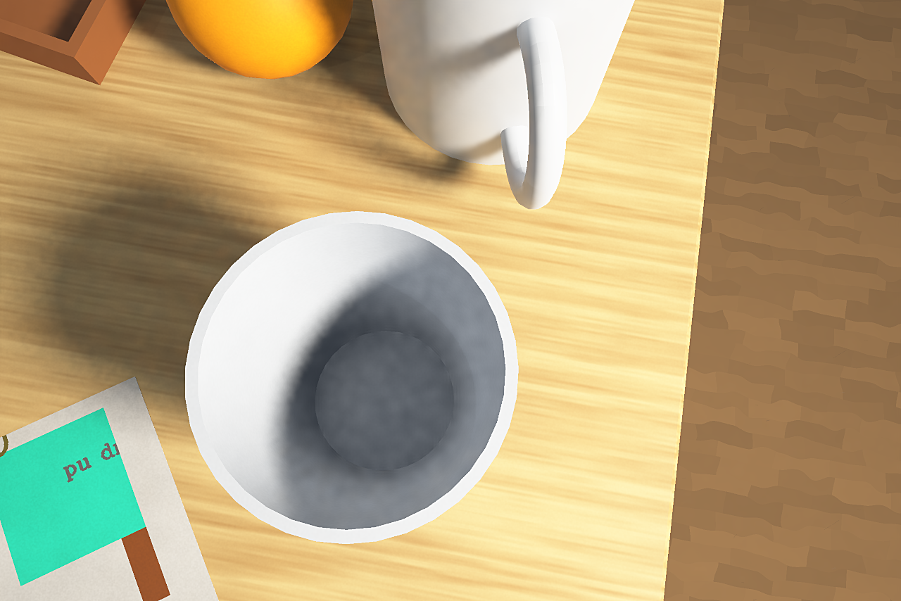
Along the camera's viewing axis, the cup located at [351, 377] is 24 centimetres out.
From the viewpoint of this photo, the mug located at [483, 81] is 21 centimetres away.
From the lens, point [129, 394] is about 24 centimetres away.
A string stretched from point [355, 546] to the cup located at [351, 377] would measure 6 centimetres.
From the lens, point [596, 155] is about 27 centimetres away.
The Euclidean distance from point [129, 394] to the mug located at [483, 81] measures 16 centimetres.
